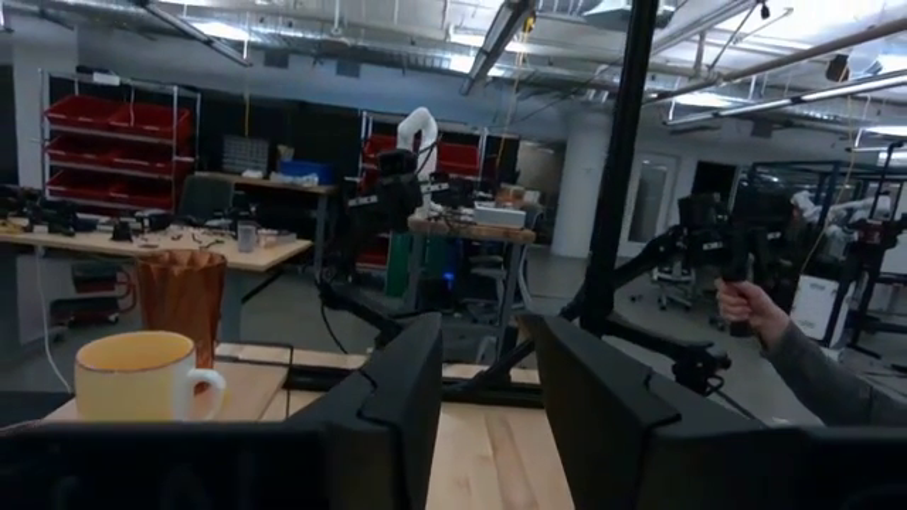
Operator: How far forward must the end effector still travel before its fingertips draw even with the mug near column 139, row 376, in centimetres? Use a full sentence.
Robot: Ignoring sideways offset, the mug near column 139, row 376 is ahead of the fingertips along the gripper's axis by 21.5 centimetres.
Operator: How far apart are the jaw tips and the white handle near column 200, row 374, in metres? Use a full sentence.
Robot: The distance separating the white handle near column 200, row 374 from the fingertips is 0.392 metres.
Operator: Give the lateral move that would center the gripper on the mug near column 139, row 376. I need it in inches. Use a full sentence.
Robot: With respect to the gripper tips, the lateral displacement of the mug near column 139, row 376 is 10.5 inches left.
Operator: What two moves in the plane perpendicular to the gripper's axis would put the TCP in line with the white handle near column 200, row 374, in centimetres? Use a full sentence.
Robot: The sideways and vertical offset from the gripper's axis to the white handle near column 200, row 374 is 24.1 centimetres left and 18.1 centimetres down.
